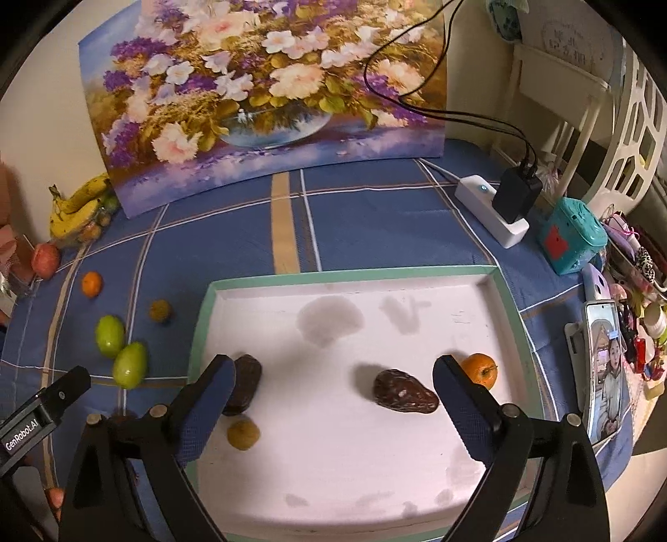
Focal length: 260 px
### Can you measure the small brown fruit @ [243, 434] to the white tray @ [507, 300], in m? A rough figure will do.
Approx. 0.26m.

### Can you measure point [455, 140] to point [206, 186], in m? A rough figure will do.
Approx. 0.50m.

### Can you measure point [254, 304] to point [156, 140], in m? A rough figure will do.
Approx. 0.31m.

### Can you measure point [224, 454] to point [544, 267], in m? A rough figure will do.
Approx. 0.42m.

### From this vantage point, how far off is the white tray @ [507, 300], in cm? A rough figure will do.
Approx. 21cm.

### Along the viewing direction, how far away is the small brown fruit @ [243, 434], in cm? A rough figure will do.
Approx. 16cm.

